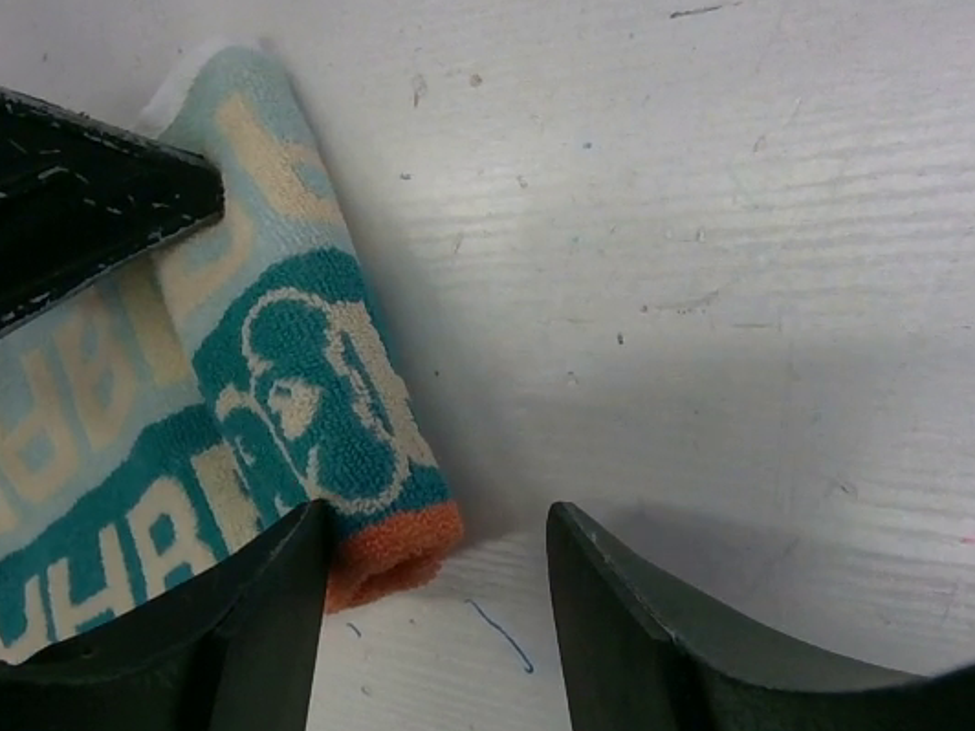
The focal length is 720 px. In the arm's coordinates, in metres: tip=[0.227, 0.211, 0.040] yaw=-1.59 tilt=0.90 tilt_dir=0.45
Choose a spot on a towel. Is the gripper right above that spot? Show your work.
Towel: at (92, 458)
Going straight down, the gripper lands at: (438, 518)
Error right in the image ≈ -0.123 m
Error up in the image ≈ 0.004 m
Image right, in the arm's axes = (cos(yaw), sin(yaw)) = (cos(-1.59), sin(-1.59)) = (-0.019, -1.000)
Image up, in the arm's axes = (-sin(yaw), cos(yaw)) = (1.000, -0.019)
Move = error right * image right + error up * image up = -0.123 * (-0.019, -1.000) + 0.004 * (1.000, -0.019) = (0.006, 0.123) m
Target = tip + move = (0.227, 0.211) + (0.006, 0.123) = (0.233, 0.334) m
Length of the move = sqrt(0.006^2 + 0.123^2) = 0.123 m
Lined up (within 0.02 m)? 0.123 >= 0.02, so no
